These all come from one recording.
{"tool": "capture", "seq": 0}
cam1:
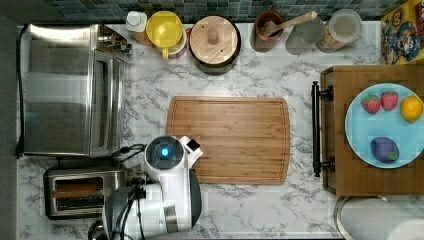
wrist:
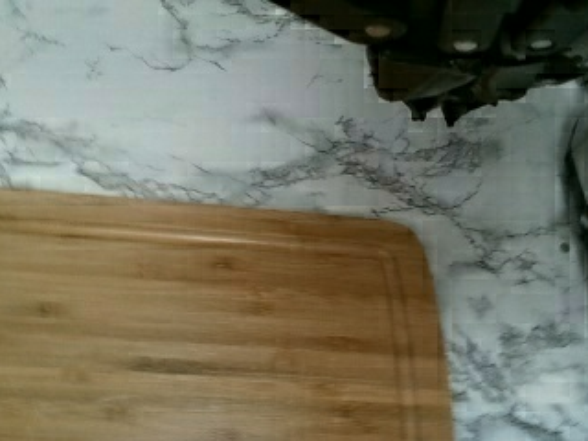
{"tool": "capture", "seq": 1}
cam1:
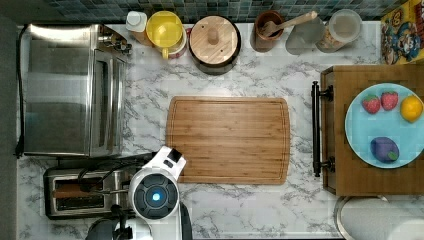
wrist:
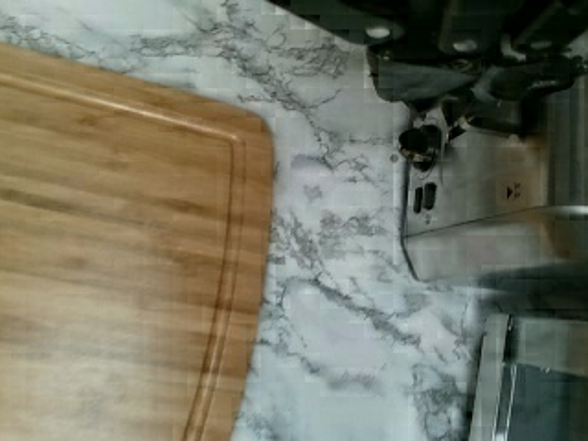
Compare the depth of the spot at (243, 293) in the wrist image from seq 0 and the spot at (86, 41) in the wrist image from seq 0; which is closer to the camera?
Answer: spot at (243, 293) in the wrist image from seq 0
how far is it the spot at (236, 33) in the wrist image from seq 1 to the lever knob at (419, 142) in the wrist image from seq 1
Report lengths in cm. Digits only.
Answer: 14.6
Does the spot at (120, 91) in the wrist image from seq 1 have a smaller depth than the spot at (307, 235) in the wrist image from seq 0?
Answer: no
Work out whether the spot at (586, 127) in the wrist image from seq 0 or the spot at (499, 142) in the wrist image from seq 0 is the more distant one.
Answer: spot at (499, 142) in the wrist image from seq 0
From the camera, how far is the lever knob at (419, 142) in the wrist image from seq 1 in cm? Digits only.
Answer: 33.3
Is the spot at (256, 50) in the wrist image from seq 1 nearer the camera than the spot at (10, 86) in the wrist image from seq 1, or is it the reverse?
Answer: spot at (10, 86) in the wrist image from seq 1
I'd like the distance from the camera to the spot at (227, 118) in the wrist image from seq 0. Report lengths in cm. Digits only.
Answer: 34.7
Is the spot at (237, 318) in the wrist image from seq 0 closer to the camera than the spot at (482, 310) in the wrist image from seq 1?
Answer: yes
